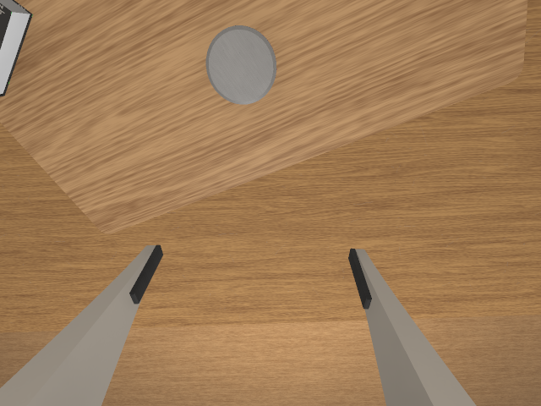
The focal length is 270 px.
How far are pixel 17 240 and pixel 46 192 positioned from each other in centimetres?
14.2

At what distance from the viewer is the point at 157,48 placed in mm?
339

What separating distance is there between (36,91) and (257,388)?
237.3cm

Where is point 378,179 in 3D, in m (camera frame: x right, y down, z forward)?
(0.175, -0.038, 0.435)

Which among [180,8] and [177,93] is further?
[177,93]

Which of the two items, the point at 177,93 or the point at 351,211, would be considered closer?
the point at 177,93

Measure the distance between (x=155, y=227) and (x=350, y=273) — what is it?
0.39m

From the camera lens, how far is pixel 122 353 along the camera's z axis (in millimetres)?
1847

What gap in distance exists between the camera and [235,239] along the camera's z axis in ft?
1.64

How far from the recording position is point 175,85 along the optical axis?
14.19 inches

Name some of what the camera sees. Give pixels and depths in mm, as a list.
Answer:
- can (241, 64): 317 mm

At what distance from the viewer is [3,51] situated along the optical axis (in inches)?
12.66

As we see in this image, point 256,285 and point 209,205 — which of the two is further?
point 256,285

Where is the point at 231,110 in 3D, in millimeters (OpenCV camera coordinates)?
(-56, -131, 377)

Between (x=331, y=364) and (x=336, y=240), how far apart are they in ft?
5.97

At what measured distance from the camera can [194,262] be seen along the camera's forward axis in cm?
52.9

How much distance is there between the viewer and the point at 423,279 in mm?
552

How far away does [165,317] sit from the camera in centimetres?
61.6
